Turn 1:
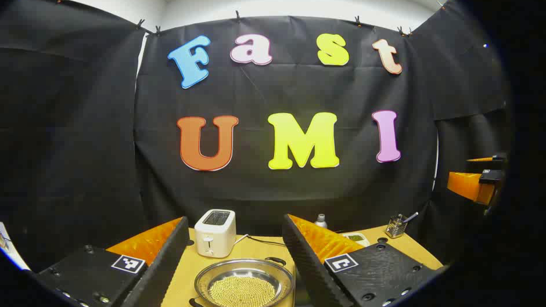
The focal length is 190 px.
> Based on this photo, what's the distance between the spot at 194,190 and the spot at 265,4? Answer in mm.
approx. 1492 millimetres
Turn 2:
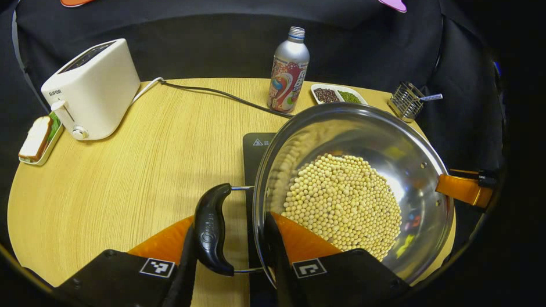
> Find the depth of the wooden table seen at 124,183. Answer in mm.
approx. 215 millimetres
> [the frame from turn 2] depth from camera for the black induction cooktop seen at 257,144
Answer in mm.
approx. 246 millimetres
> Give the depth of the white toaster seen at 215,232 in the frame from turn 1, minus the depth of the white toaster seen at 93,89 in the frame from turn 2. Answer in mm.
354 millimetres
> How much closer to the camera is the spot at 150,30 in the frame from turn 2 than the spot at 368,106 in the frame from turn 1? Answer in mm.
581 millimetres
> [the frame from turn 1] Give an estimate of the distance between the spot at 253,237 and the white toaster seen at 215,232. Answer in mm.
approx. 271 millimetres
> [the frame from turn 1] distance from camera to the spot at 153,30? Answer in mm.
approx. 902 millimetres
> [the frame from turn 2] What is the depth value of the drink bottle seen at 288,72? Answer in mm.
approx. 285 millimetres
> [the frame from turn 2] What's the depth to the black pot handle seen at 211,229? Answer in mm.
approx. 103 millimetres
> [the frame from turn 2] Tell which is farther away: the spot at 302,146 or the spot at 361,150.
the spot at 361,150
